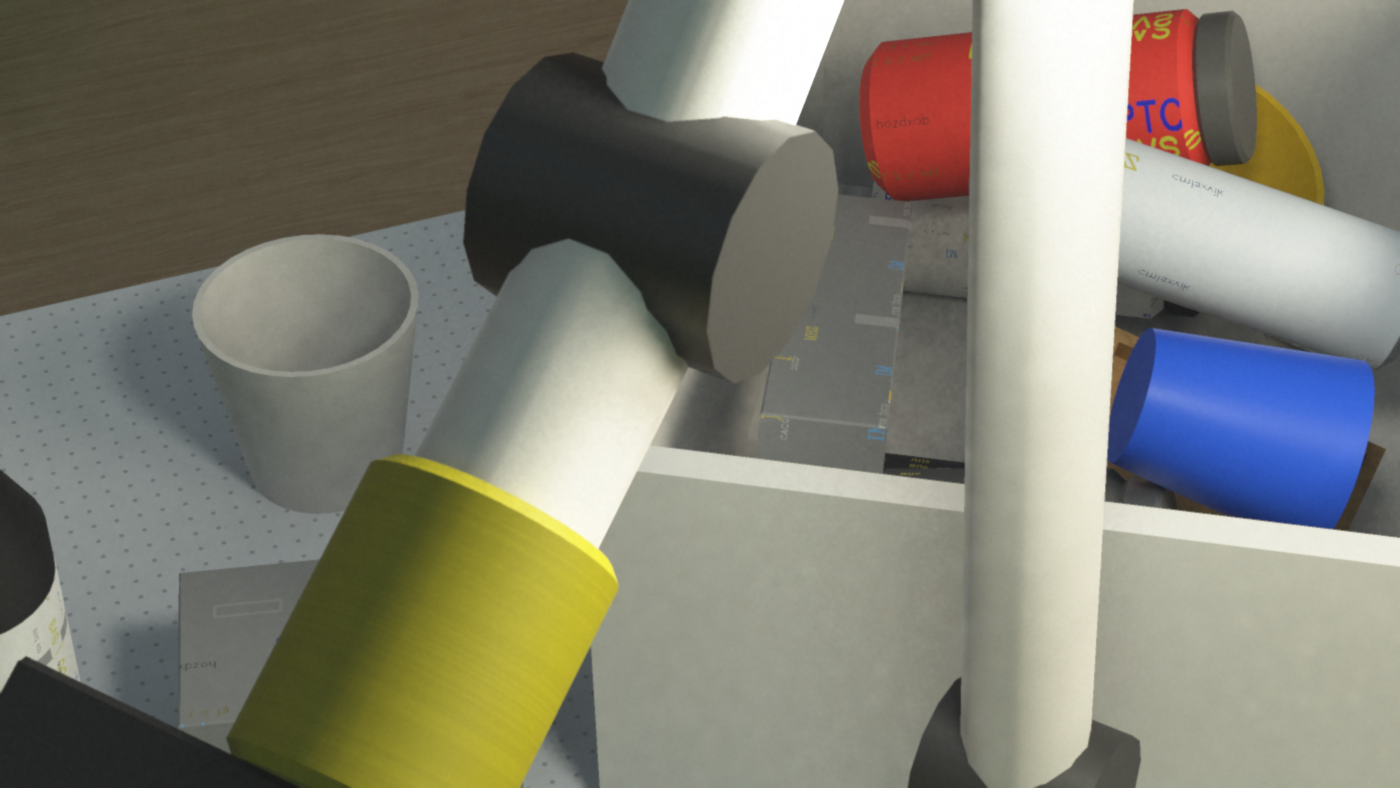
Checking: how far is the cup @ column 311, row 328 from the box @ column 842, row 347, in cm?
=> 27 cm.
is the camera less than 200 cm away from the spot at pixel column 1173, row 403
True or false?
=> True.
From the camera's point of view, is the can @ column 1259, row 257 more than 300 cm away? True or false?
=> False.
What distance separates the spot at pixel column 1002, row 97 from the camera, in cm?
=> 83 cm.
camera to the box @ column 842, row 347 distance pls
I need it in cm.
=> 117 cm.
Quick one: depth of the cup @ column 311, row 328, in cm?
=> 133 cm.
In terms of distance from the camera, does the spot at pixel column 1155, row 321 exceed the spot at pixel column 1105, row 595? True or false?
=> True.
